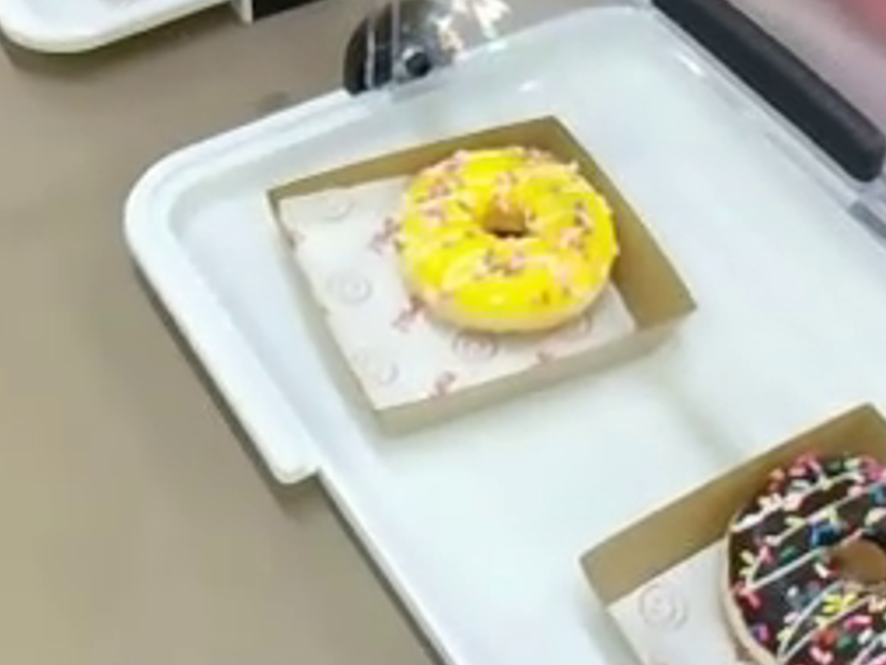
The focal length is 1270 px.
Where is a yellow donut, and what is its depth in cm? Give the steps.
Location: (502, 229)
Endpoints: (397, 239), (614, 239)
Span in the image = 614 − 397 = 217 px
Real span ≈ 9.1 cm
Distance from the camera = focal length × real span ÷ span in the image = 1270 × 9.1 ÷ 217 = 53.3 cm
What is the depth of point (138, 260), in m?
0.522
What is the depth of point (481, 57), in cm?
60.0
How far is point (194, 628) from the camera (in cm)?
45.1
